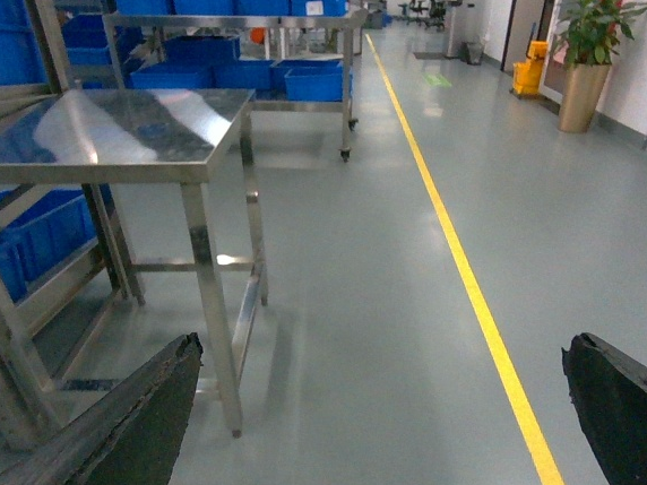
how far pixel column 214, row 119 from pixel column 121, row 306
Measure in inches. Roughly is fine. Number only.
39
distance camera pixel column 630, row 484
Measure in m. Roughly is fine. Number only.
0.08
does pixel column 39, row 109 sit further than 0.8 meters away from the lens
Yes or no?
Yes
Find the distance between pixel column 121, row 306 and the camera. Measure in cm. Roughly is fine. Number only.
174
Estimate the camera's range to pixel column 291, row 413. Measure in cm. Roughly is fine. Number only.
130
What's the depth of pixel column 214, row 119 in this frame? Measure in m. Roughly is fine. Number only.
1.07
